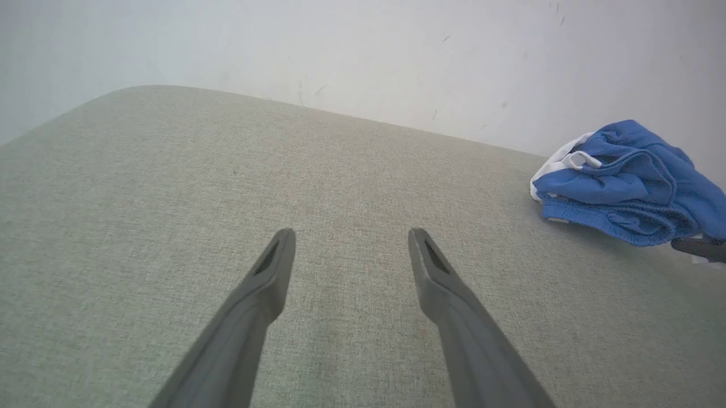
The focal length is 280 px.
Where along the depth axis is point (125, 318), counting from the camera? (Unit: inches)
About 5.9 in
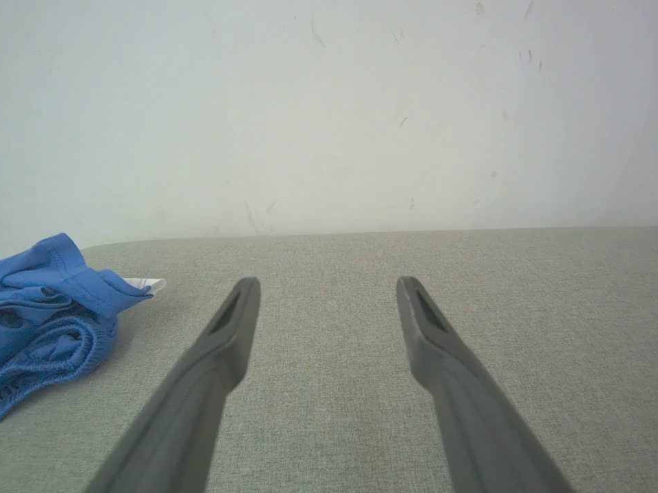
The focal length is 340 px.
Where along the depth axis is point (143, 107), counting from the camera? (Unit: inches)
About 18.7 in
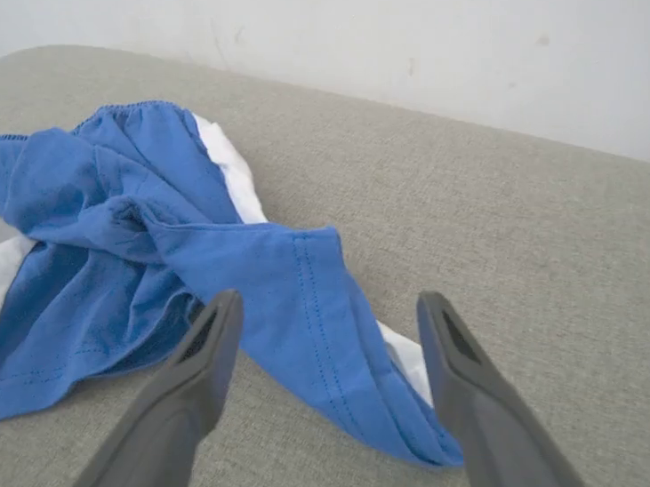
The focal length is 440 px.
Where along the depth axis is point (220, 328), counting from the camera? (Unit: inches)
About 3.6 in
